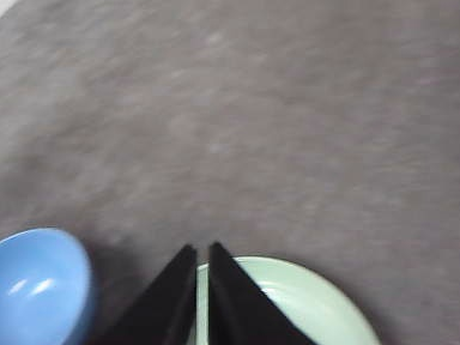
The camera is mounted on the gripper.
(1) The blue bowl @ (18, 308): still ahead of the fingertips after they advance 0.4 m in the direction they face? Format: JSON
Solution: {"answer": false}
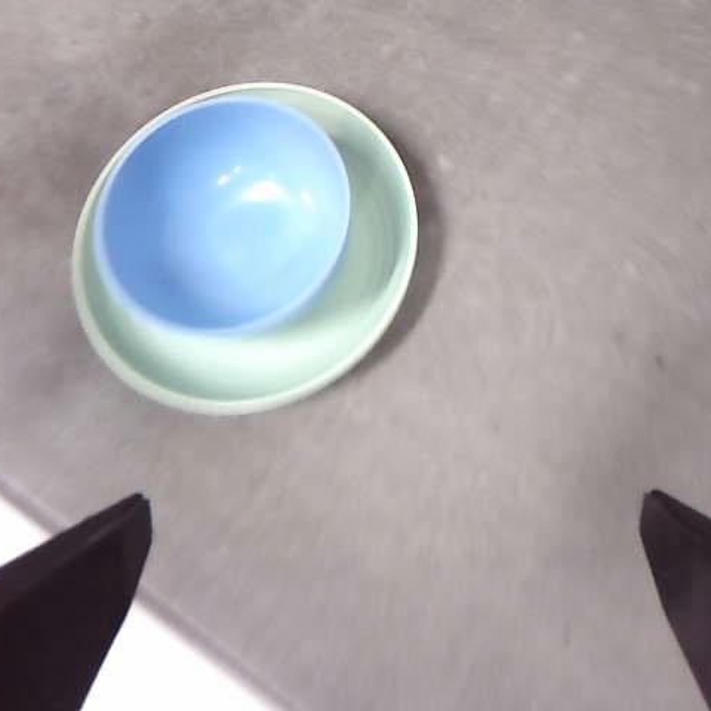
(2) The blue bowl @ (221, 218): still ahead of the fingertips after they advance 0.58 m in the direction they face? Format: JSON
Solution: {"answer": false}
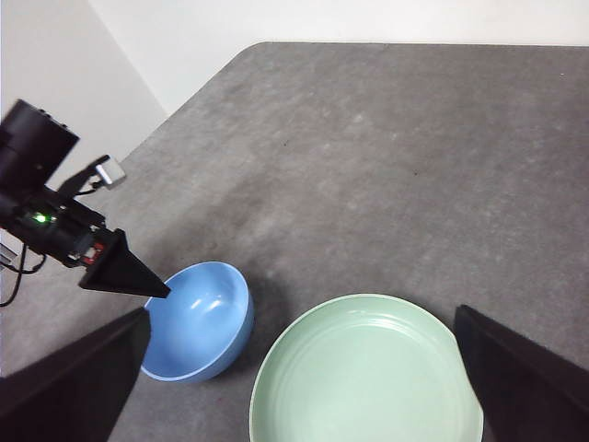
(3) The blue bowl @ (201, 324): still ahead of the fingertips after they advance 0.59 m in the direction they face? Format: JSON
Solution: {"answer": false}
